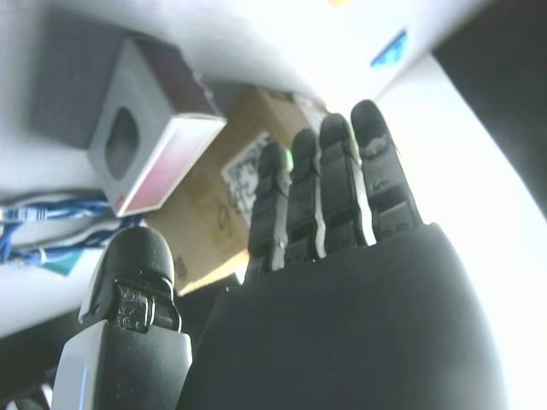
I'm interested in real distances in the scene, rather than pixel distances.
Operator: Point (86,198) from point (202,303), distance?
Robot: about 69.9cm
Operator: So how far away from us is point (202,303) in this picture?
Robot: about 91.9cm
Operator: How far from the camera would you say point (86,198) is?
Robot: about 29.2cm
